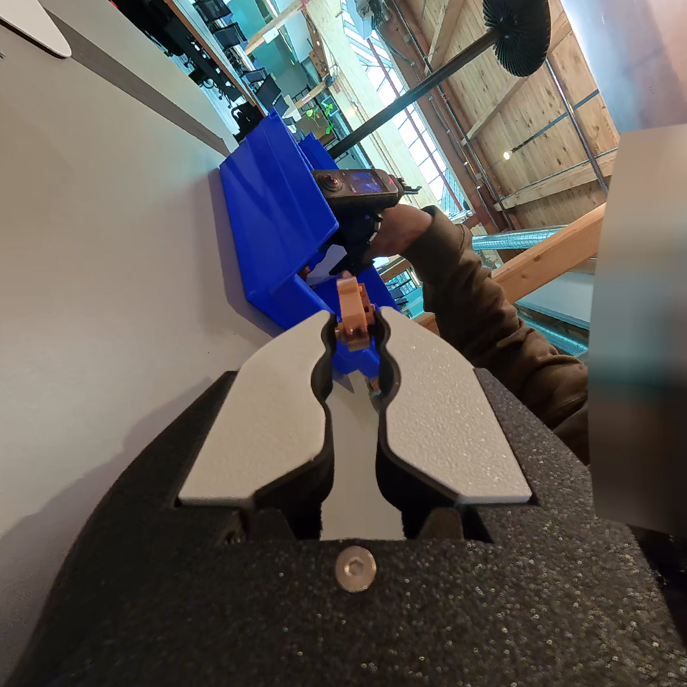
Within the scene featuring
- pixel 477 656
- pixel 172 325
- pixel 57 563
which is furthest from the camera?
pixel 172 325

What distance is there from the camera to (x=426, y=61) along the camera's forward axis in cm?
483.3

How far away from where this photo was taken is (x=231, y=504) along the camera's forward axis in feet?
0.210

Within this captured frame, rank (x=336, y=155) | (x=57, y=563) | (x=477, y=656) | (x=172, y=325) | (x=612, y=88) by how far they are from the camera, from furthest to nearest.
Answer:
1. (x=612, y=88)
2. (x=336, y=155)
3. (x=172, y=325)
4. (x=57, y=563)
5. (x=477, y=656)

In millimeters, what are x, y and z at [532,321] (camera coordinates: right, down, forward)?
(2665, -306, 4640)

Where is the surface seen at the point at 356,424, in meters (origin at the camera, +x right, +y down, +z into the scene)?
(0.015, 0.090, 0.374)

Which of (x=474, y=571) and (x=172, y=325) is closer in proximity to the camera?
(x=474, y=571)

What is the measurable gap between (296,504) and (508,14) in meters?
1.933

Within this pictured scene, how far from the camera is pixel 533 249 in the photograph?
1783mm

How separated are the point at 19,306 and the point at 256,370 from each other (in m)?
0.097

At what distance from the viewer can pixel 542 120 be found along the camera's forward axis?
378.8 cm

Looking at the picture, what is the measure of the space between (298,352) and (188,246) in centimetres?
20.2

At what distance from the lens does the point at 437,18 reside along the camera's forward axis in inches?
176.55

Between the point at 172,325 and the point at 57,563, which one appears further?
the point at 172,325

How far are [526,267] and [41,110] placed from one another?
193.6cm

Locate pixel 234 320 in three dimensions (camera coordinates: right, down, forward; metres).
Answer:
(-0.082, -0.017, 0.260)

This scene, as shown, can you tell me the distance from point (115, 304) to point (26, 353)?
0.051 metres

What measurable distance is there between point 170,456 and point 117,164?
0.246m

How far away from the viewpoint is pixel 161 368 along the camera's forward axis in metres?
0.167

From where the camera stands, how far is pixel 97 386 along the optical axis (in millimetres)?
134

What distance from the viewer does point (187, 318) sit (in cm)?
20.8

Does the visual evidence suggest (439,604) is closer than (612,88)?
Yes

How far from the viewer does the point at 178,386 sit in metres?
0.171
